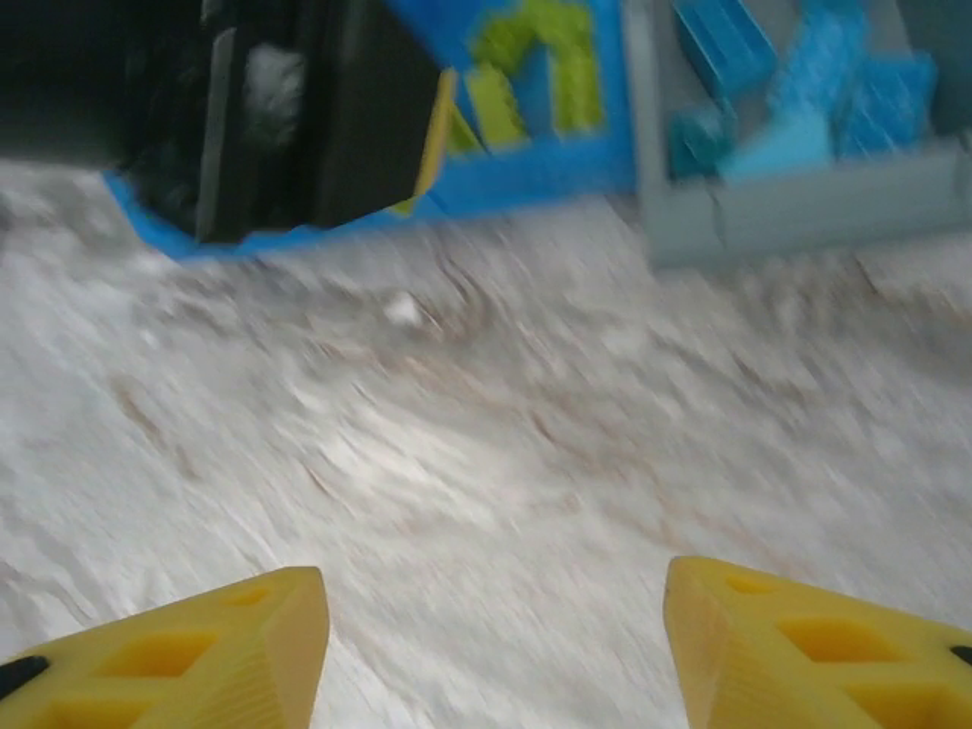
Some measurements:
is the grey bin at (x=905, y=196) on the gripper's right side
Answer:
Yes
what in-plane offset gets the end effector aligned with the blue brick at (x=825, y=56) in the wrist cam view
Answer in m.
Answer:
Right by 0.173 m, up by 0.087 m
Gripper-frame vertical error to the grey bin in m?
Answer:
Up by 0.033 m
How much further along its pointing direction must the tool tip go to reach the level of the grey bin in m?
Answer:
0.169 m
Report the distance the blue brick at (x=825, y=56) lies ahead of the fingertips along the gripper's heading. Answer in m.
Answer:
0.269 m
